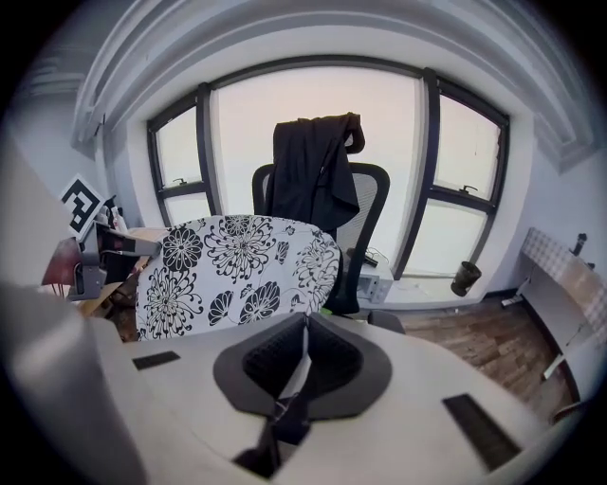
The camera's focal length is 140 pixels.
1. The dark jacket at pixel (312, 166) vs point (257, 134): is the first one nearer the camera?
yes
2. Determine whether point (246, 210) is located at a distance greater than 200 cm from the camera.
no
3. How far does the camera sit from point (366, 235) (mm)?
Close to 433 mm.
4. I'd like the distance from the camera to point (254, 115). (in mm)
About 771 mm from the camera.
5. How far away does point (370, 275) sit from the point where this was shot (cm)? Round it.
Somewhere near 84 cm.
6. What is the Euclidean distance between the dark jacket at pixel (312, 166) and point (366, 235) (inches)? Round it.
Looks like 12 in.
